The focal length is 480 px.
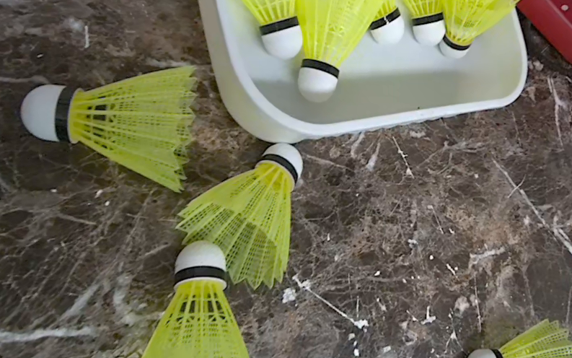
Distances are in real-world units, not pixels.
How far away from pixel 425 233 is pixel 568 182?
0.643 ft

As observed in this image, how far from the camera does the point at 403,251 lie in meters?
0.35

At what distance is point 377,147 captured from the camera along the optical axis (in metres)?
0.36

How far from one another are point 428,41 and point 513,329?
236 millimetres

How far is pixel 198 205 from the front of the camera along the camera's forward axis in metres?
0.27

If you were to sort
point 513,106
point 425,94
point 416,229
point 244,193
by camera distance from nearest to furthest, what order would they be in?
1. point 244,193
2. point 416,229
3. point 425,94
4. point 513,106

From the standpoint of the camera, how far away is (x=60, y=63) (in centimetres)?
28.9

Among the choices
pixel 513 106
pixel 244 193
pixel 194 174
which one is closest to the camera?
pixel 244 193

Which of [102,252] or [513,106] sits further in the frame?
[513,106]

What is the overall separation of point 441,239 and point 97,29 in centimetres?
27.0

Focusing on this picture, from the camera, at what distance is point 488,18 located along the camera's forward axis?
34.3 cm

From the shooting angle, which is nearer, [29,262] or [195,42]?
[29,262]

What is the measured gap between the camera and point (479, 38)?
387mm

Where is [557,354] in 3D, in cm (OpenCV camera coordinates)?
(20.0, 12.1, 33.3)

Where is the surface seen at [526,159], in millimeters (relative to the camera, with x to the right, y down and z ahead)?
(230, -17, 427)

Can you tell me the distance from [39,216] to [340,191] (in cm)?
17.5

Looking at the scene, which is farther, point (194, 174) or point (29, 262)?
point (194, 174)

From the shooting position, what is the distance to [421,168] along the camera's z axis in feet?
1.23

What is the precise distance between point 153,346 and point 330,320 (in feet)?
0.39

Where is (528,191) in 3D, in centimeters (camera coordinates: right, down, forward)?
(22.8, 1.2, 42.1)

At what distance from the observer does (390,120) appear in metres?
0.29

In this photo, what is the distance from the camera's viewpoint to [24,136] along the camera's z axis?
0.908 ft

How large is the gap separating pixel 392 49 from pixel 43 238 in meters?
0.27
